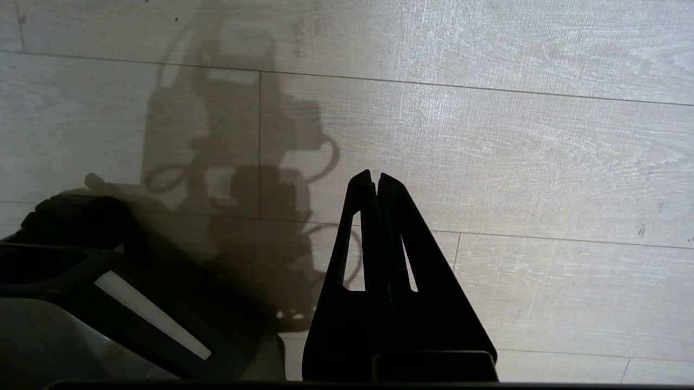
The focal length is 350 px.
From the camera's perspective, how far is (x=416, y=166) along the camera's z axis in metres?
0.46

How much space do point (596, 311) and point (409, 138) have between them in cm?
40.2

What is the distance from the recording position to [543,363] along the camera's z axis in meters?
0.56

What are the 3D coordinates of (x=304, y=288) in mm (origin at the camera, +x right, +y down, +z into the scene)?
(-66, 140, 518)

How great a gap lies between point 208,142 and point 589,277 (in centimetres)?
57.6

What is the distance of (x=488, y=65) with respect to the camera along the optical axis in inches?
16.72

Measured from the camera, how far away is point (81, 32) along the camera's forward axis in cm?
41.5

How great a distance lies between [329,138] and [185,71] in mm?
195

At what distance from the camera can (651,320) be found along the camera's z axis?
1.770 ft

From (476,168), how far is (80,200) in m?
0.50

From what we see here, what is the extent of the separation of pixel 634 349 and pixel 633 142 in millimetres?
345

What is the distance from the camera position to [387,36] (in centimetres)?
41.7

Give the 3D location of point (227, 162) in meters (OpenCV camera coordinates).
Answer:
(-0.161, -0.043, 0.464)

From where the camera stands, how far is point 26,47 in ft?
1.38

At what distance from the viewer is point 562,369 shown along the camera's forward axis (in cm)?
56.5

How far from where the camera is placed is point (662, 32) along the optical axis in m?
0.41

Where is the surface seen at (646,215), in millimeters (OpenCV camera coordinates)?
(418, 30, 487)

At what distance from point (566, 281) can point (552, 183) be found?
159 mm
